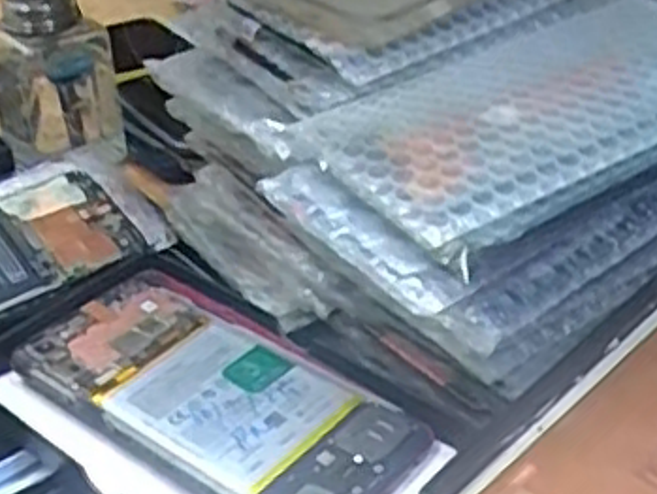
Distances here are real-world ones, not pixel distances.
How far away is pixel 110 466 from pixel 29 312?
8.7 centimetres

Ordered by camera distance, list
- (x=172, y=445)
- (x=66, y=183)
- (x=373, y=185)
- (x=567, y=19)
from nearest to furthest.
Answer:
1. (x=373, y=185)
2. (x=172, y=445)
3. (x=567, y=19)
4. (x=66, y=183)

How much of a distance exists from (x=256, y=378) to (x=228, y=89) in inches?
4.44

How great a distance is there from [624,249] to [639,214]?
0.014m

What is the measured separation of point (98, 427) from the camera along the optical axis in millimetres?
385

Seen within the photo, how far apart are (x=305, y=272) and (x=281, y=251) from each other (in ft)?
0.045

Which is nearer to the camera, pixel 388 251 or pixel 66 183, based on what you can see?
pixel 388 251

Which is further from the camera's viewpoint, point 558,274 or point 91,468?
point 91,468

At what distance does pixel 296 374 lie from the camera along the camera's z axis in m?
0.398

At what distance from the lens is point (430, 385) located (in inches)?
15.43

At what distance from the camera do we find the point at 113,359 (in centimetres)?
40.9

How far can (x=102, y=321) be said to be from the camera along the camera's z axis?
42.6 centimetres

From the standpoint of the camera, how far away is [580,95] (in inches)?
14.38

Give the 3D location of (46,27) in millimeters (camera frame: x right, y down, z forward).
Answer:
(-140, -109, 518)

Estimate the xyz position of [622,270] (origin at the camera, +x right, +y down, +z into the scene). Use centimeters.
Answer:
(10.6, 0.9, 37.9)

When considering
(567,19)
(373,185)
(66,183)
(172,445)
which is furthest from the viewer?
(66,183)

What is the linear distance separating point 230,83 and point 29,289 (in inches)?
4.93

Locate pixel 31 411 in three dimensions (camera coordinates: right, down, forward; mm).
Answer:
(-117, 65, 413)

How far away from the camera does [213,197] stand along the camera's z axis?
17.70 inches

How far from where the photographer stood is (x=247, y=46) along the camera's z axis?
0.402 m

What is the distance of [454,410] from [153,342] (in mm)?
124

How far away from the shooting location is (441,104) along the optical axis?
1.187ft
